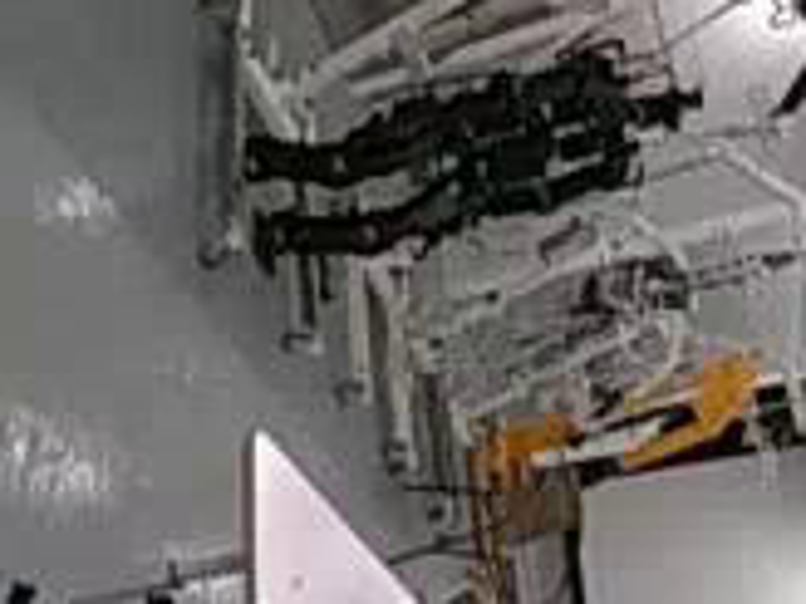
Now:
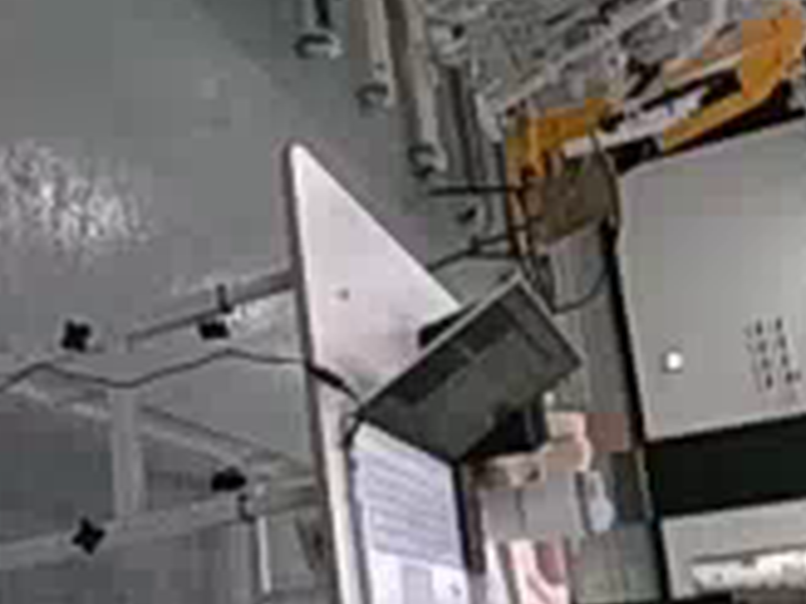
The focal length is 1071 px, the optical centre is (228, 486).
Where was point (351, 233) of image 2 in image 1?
[310, 522]
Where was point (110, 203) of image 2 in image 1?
[82, 467]
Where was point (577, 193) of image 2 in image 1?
[541, 503]
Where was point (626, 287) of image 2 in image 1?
[588, 594]
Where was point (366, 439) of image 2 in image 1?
out of view
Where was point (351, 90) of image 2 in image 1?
[330, 386]
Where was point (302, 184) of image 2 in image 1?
[262, 472]
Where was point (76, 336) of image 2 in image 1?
[22, 596]
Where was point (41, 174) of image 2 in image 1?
[16, 432]
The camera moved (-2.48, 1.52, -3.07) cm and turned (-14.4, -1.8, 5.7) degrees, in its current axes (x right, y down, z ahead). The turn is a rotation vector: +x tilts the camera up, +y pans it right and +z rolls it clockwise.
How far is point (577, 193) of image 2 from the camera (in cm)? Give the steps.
Same point in image 1: (541, 503)
Lens distortion: small
Corrected for the turn = (541, 503) rotated by (14.4, 1.8, -5.7) degrees = (575, 193)
Disparity in x = 575 - 577 = -2 px, too small to triangulate
Depth ≈ 436.6 cm
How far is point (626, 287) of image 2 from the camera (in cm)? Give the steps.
Same point in image 1: (588, 594)
Lens distortion: small
Corrected for the turn = (588, 594) rotated by (14.4, 1.8, -5.7) degrees = (626, 284)
Disparity in y = 284 - 287 = -3 px, too small to triangulate
Depth ≈ 847.5 cm
